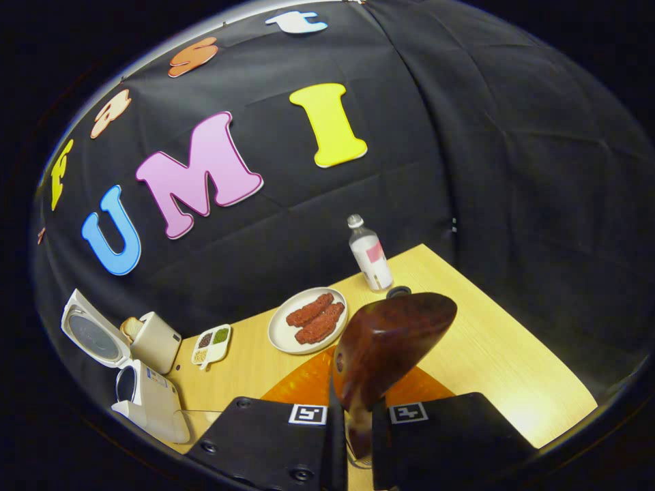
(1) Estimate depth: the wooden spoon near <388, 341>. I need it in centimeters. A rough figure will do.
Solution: Approximately 6 cm
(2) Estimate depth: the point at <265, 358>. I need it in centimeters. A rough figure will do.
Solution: Approximately 43 cm
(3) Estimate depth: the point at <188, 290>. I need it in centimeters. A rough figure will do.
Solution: Approximately 65 cm
